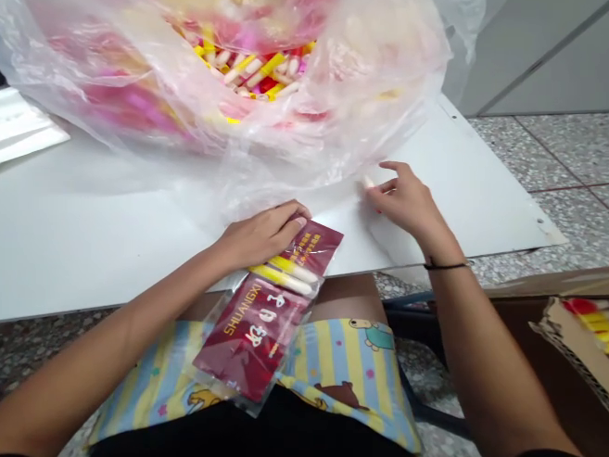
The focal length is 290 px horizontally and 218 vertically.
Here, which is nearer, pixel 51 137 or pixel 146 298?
pixel 146 298

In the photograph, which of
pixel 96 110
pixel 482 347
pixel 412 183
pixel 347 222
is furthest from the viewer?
pixel 347 222

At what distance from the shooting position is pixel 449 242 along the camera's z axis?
0.311 metres

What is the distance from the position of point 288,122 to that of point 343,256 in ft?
0.736

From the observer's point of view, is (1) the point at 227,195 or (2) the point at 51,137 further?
(2) the point at 51,137

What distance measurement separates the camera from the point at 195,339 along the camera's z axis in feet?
1.264

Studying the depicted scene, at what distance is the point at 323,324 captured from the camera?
43.5cm

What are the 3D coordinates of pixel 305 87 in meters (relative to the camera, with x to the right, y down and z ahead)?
(0.003, -0.226, 0.320)

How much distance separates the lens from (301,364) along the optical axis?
1.368ft

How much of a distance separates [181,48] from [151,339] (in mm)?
386

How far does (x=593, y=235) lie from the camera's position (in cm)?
147.1

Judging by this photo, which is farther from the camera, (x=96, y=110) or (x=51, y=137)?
(x=51, y=137)

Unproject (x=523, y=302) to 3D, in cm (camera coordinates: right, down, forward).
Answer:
(26.9, 11.5, 42.4)

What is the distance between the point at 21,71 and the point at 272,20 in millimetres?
329

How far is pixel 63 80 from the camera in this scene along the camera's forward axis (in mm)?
214

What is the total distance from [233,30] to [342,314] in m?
0.540

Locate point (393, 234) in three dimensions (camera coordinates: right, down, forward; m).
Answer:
(0.115, 0.008, 0.405)

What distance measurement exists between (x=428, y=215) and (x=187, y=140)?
0.299 meters

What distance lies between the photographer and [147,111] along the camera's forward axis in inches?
11.83

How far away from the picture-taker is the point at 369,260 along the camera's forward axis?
0.380 meters

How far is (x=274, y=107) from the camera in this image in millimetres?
298

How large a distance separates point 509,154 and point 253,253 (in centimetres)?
173.0

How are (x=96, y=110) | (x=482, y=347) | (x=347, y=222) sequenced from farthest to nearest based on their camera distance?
1. (x=347, y=222)
2. (x=482, y=347)
3. (x=96, y=110)
